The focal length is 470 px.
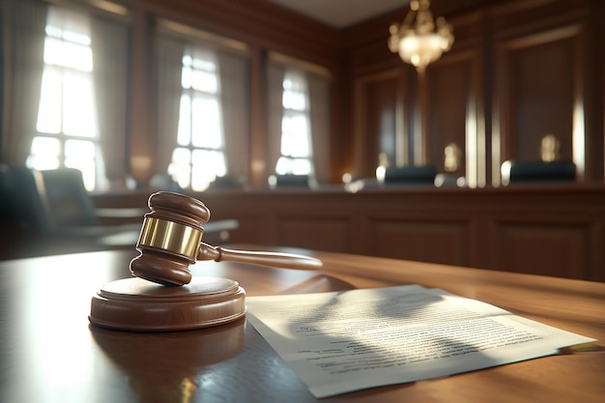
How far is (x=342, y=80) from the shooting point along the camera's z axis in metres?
9.30

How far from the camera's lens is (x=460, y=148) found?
7.61 meters

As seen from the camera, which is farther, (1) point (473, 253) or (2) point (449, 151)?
(2) point (449, 151)

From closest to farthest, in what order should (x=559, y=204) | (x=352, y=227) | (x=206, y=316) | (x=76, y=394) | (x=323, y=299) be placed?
(x=76, y=394)
(x=206, y=316)
(x=323, y=299)
(x=559, y=204)
(x=352, y=227)

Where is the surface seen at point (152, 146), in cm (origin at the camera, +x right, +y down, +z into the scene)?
(-205, -75, 646)

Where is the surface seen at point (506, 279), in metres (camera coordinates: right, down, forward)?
(0.41, 0.16, 0.94)

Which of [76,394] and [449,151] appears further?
[449,151]

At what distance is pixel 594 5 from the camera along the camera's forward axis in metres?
6.27

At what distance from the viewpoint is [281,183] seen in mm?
4367

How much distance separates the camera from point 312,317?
60cm

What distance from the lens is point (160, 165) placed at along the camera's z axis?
6.56 m

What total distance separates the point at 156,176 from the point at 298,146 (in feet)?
10.6

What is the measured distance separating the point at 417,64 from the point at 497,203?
145 inches

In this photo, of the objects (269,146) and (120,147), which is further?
(269,146)

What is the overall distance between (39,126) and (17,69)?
65cm

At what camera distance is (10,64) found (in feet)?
17.0

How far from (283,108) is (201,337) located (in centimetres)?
804

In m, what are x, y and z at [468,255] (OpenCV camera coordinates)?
(0.96, 0.31, 2.76)

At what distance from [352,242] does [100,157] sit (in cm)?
424

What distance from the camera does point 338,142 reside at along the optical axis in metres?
9.35

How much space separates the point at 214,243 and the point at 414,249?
1319 mm

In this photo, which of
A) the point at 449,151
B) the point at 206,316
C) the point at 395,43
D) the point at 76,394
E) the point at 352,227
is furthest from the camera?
the point at 449,151

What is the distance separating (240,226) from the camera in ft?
12.1
